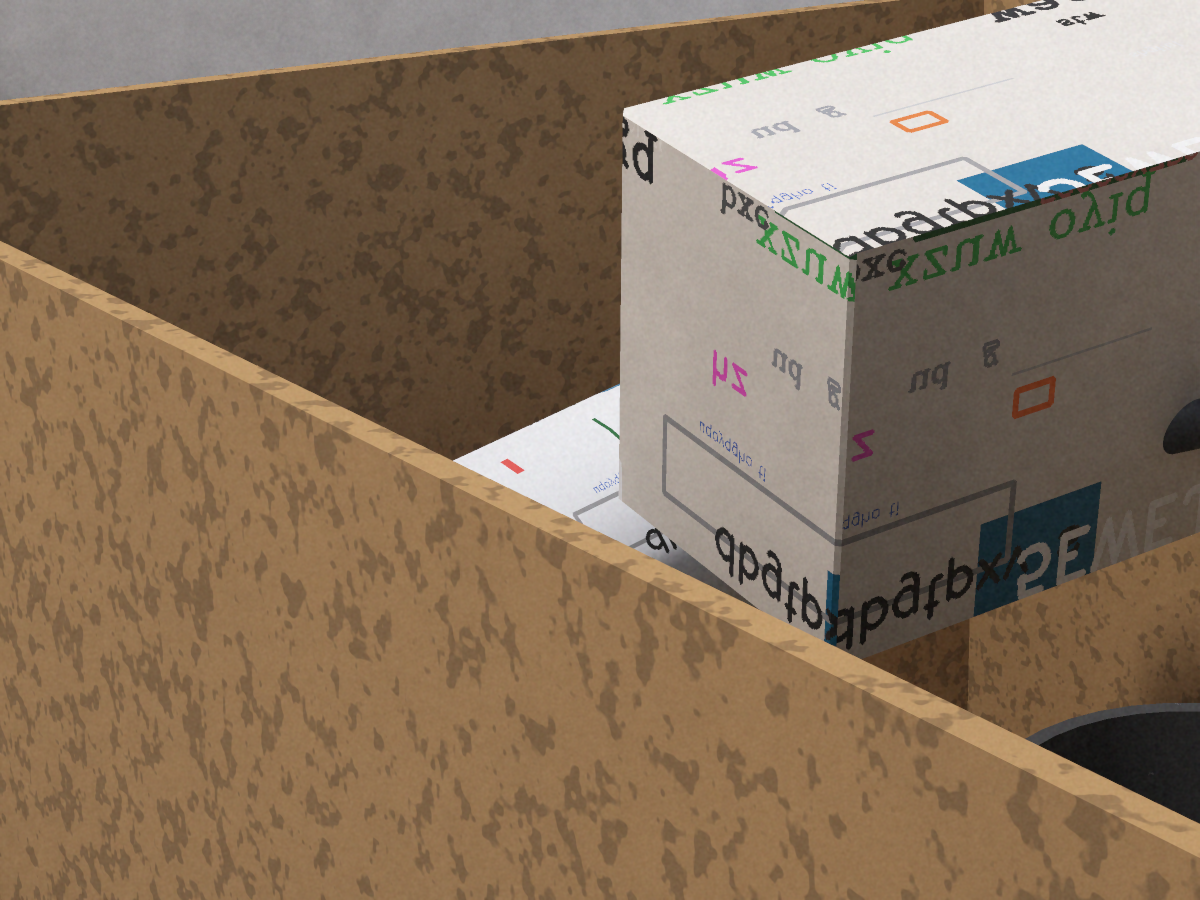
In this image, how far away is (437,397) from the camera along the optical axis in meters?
0.68

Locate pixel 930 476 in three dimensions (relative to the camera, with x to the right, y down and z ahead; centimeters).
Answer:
(5.3, 0.4, 49.9)

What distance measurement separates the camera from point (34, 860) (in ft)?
1.68

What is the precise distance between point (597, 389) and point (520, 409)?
0.02 m

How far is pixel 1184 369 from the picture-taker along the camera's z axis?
0.52 metres

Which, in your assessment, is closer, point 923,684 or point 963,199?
point 963,199

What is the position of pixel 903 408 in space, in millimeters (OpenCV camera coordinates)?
(48, -7, 489)

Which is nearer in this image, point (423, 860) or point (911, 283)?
point (423, 860)

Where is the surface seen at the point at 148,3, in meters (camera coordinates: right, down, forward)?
(-0.409, -0.405, 2.814)

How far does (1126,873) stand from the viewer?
272 mm

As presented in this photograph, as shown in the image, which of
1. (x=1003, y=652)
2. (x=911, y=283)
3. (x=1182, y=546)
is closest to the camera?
(x=911, y=283)

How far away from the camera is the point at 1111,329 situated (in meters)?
0.51

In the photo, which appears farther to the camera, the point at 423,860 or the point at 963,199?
the point at 963,199

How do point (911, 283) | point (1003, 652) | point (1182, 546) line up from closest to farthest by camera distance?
point (911, 283) < point (1182, 546) < point (1003, 652)

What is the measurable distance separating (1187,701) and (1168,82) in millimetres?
224

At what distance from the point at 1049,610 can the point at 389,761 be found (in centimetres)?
38.0

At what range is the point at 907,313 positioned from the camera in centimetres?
48.0

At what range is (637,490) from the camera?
21.43 inches

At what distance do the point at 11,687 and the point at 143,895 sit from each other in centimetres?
5.2

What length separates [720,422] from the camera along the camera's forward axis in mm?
514

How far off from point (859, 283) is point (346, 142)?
0.20m

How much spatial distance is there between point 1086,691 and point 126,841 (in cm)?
32.6

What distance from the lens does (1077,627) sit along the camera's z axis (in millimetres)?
740
